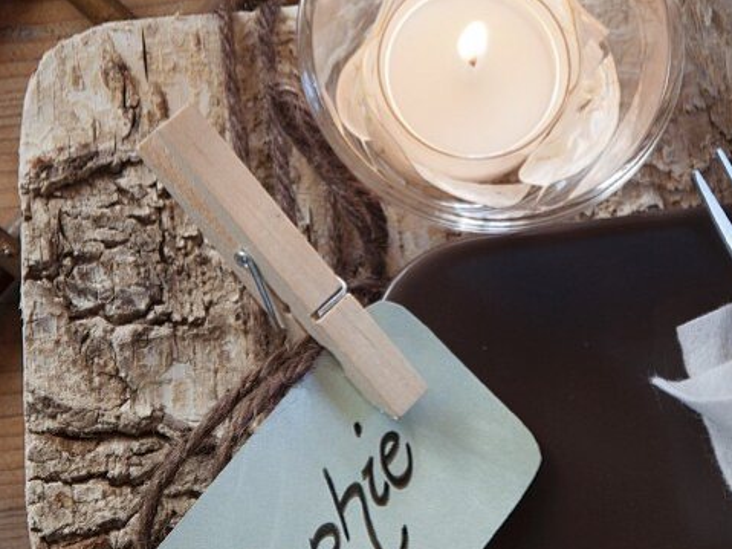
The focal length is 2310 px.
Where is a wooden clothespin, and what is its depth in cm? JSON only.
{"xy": [277, 257], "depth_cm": 40.8}
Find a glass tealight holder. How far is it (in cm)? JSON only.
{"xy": [491, 40], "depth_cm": 45.0}
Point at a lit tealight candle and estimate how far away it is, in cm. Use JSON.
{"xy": [472, 74], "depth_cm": 44.6}
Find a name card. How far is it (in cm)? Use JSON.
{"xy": [329, 546], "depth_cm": 42.1}
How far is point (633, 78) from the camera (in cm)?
45.4
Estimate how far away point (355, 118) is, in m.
0.447
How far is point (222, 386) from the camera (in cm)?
45.6
